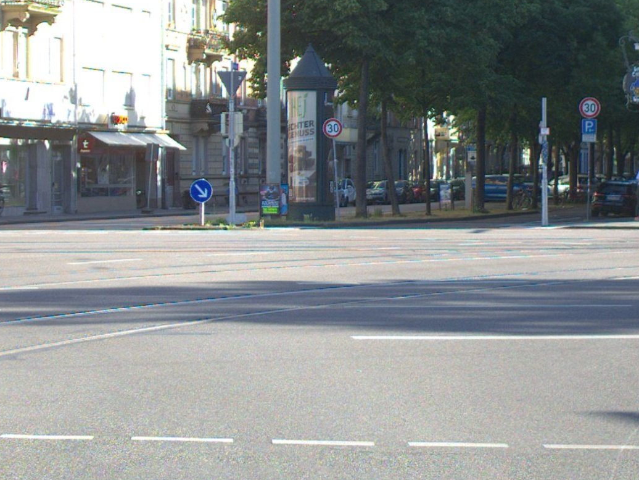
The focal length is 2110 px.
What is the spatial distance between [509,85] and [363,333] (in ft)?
207

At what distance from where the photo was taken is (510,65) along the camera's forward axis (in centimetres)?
7497

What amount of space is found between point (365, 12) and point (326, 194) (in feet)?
21.0

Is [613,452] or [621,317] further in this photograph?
[621,317]

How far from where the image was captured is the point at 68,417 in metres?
11.8

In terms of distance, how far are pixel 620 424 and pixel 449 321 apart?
6.72 meters

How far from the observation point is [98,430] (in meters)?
11.3

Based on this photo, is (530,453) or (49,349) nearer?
(530,453)

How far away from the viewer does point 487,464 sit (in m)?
10.4

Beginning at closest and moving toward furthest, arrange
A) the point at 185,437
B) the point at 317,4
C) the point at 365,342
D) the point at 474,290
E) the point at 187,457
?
the point at 187,457, the point at 185,437, the point at 365,342, the point at 474,290, the point at 317,4

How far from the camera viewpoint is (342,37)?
70.7 meters

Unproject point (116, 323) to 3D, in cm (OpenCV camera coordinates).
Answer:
(-175, 71, 1817)

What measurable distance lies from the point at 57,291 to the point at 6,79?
57366 millimetres

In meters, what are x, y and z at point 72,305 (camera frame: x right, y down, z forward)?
(-2.39, 0.62, 20.37)

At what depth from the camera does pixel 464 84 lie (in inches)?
3133

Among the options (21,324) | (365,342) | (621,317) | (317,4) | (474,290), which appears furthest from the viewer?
(317,4)

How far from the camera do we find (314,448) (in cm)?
1086

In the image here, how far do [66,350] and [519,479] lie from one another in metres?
6.55

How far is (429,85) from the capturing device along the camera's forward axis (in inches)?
3066

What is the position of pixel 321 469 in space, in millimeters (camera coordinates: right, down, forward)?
(11, 1089, 10156)

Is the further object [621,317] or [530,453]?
[621,317]

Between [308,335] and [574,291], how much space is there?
6.08 m

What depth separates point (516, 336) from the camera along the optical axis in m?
17.5
